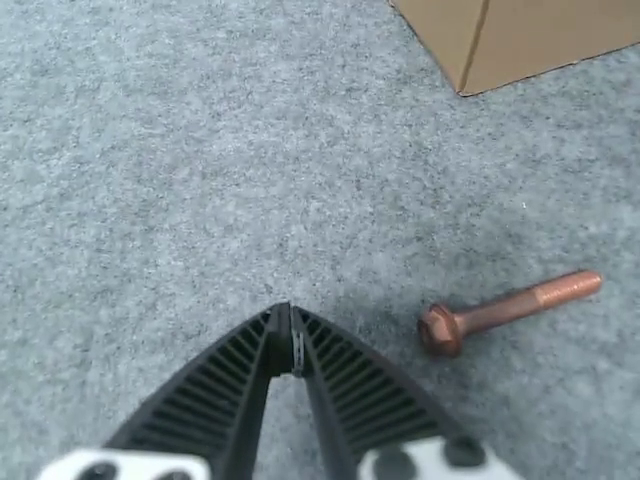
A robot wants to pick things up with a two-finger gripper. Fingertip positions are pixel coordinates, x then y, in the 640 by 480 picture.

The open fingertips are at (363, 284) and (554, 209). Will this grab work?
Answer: No

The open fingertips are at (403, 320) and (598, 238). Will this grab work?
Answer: No

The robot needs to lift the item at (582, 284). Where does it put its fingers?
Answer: [[402, 343], [616, 287]]

